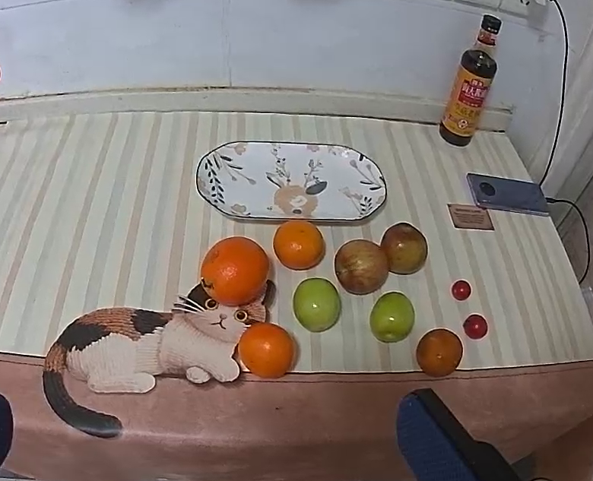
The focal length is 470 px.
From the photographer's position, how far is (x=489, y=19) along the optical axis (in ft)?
2.08

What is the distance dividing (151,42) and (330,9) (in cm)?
28.9

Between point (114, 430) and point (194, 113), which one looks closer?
point (114, 430)

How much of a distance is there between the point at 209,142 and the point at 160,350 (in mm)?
366

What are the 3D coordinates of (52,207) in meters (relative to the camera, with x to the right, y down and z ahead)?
(-0.353, -0.050, 0.614)

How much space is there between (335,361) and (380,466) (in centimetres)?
15.1

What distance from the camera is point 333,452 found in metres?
0.48

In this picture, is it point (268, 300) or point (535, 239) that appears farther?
point (535, 239)

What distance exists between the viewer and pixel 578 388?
21.02 inches

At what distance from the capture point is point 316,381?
19.89 inches

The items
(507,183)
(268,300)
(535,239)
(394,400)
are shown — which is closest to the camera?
(394,400)

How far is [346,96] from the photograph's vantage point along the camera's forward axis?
787mm

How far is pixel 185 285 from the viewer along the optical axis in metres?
0.56

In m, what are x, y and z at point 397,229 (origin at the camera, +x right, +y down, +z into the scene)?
(0.132, -0.015, 0.597)

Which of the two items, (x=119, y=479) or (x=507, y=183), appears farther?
(x=507, y=183)

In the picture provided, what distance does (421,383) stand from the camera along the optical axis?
519 millimetres

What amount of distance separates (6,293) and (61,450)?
0.716 feet

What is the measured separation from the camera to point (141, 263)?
1.884ft

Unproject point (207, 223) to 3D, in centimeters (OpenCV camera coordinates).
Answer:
(-12.1, -2.4, 62.9)

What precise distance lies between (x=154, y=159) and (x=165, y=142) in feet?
0.14

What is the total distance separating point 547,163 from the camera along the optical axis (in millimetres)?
769

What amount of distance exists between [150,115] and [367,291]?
48.1 cm

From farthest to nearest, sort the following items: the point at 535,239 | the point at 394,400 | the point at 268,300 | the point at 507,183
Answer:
1. the point at 507,183
2. the point at 535,239
3. the point at 268,300
4. the point at 394,400
